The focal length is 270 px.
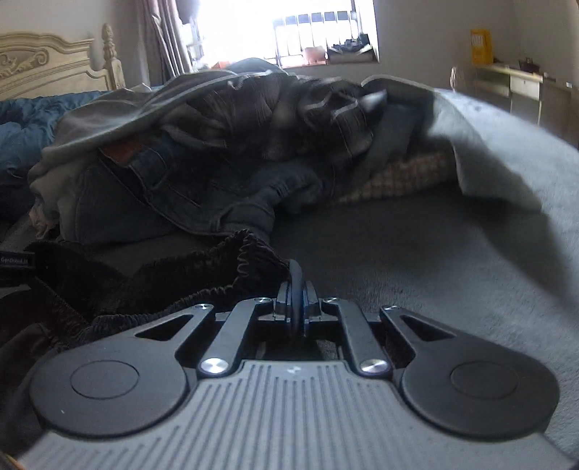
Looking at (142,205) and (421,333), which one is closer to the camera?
(421,333)

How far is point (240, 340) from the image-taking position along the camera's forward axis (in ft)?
0.218

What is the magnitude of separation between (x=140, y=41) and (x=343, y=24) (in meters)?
1.820

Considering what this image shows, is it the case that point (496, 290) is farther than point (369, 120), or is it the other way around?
point (369, 120)

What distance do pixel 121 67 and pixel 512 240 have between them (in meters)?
2.101

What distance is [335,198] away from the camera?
28.7 cm

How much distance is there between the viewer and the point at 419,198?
276 millimetres

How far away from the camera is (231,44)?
83.62 inches

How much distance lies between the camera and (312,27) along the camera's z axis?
2055mm

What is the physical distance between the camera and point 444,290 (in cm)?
16.9

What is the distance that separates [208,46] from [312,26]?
1.006 m

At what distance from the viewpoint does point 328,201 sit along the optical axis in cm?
28.5

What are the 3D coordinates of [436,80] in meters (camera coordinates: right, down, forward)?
(1.020, -1.011, 1.520)

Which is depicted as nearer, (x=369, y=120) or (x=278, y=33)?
(x=369, y=120)

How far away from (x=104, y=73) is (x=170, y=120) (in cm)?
166.4

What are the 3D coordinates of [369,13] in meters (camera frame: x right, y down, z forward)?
(0.563, -1.551, 1.493)

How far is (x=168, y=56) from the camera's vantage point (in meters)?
1.538
